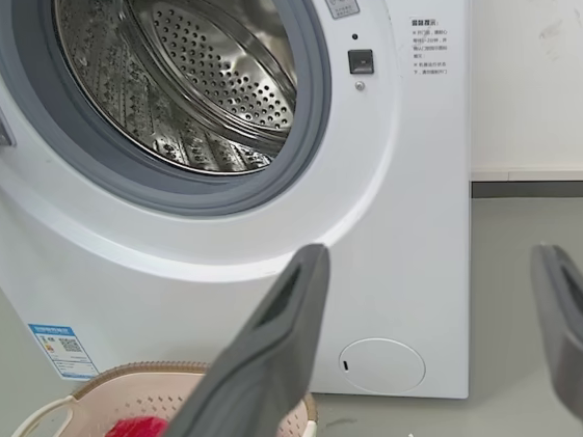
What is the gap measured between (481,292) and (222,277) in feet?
1.53

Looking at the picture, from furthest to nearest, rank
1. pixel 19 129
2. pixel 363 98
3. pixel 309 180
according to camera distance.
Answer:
pixel 19 129 → pixel 309 180 → pixel 363 98

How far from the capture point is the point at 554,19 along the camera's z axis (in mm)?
882

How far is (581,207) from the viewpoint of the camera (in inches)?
39.91

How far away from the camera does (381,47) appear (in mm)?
451

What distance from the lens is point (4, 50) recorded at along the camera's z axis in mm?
579

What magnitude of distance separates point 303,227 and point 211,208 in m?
0.10

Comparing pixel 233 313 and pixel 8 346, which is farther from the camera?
pixel 8 346

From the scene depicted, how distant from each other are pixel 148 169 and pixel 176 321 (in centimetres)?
19.5

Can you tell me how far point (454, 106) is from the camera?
440mm

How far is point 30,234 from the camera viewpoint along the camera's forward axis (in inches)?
27.12

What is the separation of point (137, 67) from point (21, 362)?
0.53m

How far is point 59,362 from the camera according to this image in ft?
2.73

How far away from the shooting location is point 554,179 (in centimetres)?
102.8

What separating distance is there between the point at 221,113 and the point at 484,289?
56.2cm

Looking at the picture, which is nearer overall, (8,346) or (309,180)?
(309,180)

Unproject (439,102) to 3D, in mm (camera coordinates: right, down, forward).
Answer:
(128, -104, 444)

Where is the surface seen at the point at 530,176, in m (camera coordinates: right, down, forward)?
(0.511, -0.093, 1.044)

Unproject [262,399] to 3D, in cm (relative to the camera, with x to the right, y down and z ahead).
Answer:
(-0.4, 2.7, 8.0)

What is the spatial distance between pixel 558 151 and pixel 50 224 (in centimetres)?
90.9

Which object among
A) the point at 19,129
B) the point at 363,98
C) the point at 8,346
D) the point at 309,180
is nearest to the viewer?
the point at 363,98

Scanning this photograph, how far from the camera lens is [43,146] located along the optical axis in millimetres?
635
